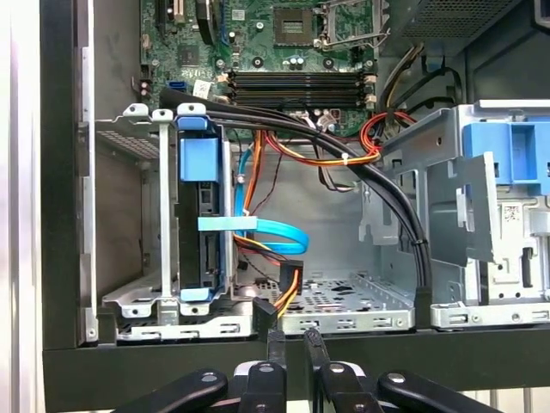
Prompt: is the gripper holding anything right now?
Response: no, nothing

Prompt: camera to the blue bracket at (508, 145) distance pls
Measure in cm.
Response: 20.6 centimeters

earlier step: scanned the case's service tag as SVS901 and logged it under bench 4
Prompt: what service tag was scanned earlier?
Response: SVS901

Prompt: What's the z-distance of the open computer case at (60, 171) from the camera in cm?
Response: 18.9 centimeters

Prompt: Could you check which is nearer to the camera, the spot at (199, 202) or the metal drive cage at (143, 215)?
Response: The spot at (199, 202)

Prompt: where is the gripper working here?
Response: it's over the inside of a desktop computer case with its parts and cables exposed.

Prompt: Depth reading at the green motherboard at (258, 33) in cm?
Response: 35.5 centimeters

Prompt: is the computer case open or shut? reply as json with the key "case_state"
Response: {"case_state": "open"}

